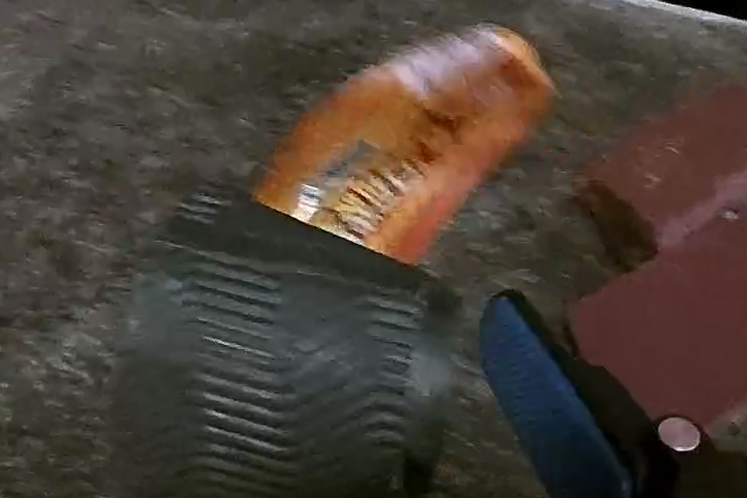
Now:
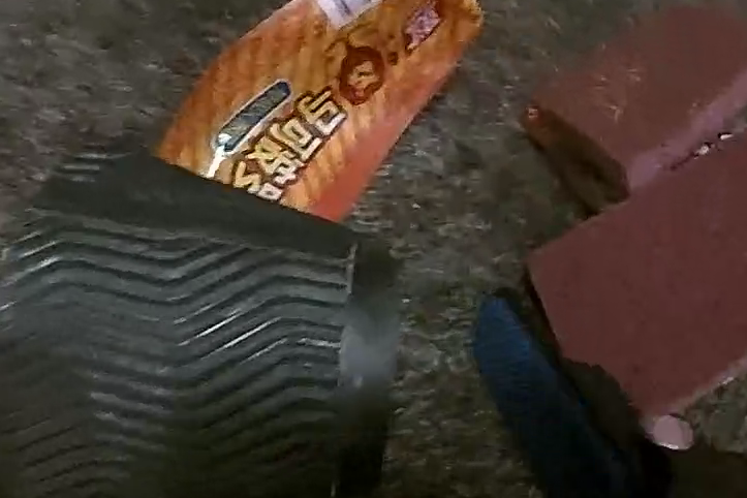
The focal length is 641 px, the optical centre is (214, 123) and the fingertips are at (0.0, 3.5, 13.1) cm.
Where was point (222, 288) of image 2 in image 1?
[318, 312]
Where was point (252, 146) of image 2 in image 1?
[340, 199]
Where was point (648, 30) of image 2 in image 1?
[692, 104]
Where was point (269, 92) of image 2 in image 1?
[354, 152]
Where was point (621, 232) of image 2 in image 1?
[650, 287]
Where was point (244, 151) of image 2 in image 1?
[332, 203]
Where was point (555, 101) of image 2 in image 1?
[602, 170]
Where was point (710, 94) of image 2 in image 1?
[740, 165]
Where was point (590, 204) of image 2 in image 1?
[628, 264]
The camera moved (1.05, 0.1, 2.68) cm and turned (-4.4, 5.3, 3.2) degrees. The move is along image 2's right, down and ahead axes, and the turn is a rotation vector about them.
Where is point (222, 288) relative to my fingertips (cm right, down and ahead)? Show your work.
In image 1: (318, 312)
Lens distortion: too large to triangulate
Depth by eye ≈ 11.2 cm
Right of the camera = (x − centre x) × depth / focal length = (222 − 214) × 11.2 / 641 = 0.1 cm
Down from the camera = (y − centre y) × depth / focal length = (288 − 123) × 11.2 / 641 = 2.9 cm
From the fingertips = (right, down, depth) − fingertips = (0.1, 2.9, 11.2) − (0.0, 3.5, 13.1) = (0.1, -0.6, -1.9) cm
Between the fingers? maybe
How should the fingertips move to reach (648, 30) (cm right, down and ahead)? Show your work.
In image 1: (692, 104)
Lens distortion: too large to triangulate
Depth by eye ≈ 18.8 cm
Right of the camera ≈ 15.4 cm
Down from the camera ≈ -3.3 cm
From the fingertips = (right, down, depth) − fingertips = (15.4, -3.3, 18.8) − (0.0, 3.5, 13.1) = (15.4, -6.8, 5.7) cm
Between the fingers? no
